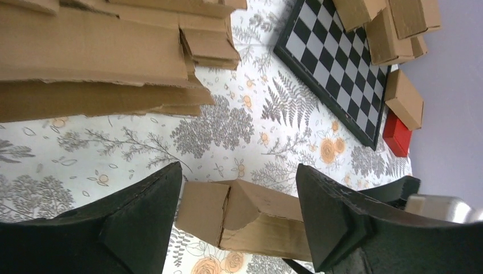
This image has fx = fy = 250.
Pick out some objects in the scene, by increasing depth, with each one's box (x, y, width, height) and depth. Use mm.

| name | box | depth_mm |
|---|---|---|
| black and white checkerboard | [274, 0, 114, 150] | 450 |
| red box | [383, 110, 29, 47] | 571 |

